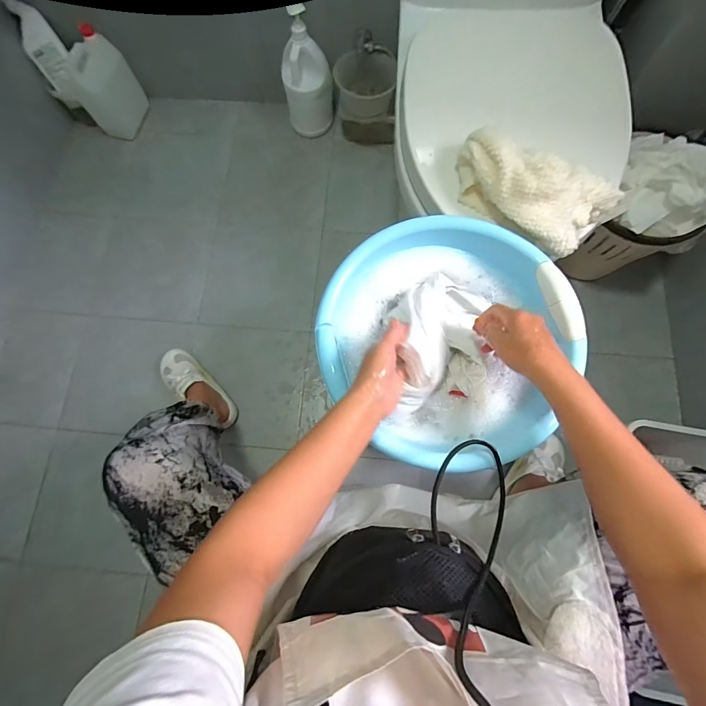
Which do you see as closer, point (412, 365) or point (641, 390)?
point (412, 365)

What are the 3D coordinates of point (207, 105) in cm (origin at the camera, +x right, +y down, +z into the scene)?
(-44.2, -75.4, 114.0)

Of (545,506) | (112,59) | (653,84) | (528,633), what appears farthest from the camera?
(112,59)

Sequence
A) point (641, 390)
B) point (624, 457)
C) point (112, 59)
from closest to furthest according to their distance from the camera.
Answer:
1. point (624, 457)
2. point (641, 390)
3. point (112, 59)

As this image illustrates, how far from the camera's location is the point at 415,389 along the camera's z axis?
501 mm

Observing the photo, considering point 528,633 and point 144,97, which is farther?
point 144,97

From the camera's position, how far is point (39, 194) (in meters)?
1.062

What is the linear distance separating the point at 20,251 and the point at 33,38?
562 millimetres

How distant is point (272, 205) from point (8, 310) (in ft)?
2.485

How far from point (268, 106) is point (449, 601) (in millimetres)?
1295

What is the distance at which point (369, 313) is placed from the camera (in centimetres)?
55.4

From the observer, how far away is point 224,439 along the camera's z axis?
0.991 meters

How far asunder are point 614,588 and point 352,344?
41.1 cm

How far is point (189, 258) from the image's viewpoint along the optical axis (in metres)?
1.040

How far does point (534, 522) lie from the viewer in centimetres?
50.2

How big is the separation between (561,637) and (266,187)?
1.140 metres

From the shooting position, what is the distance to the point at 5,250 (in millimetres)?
995

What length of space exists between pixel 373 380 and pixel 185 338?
2.479ft

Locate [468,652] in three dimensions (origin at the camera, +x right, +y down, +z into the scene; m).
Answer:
(0.085, 0.220, 0.275)

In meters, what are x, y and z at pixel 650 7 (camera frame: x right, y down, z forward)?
(0.591, -0.687, 0.744)

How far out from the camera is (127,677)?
0.193 metres

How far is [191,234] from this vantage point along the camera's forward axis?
1.051 meters

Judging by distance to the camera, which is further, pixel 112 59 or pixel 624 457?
pixel 112 59
